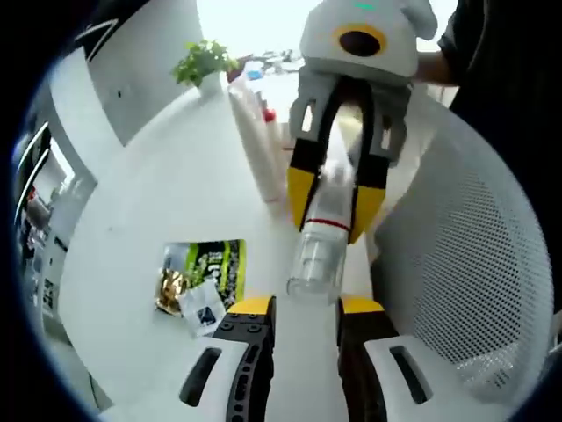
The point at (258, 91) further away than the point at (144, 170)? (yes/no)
No
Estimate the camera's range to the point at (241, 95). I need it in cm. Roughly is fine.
12
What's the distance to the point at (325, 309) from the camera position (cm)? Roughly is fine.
19
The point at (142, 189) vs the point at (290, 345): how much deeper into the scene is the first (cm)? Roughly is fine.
19
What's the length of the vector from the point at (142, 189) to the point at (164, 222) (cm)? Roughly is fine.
20
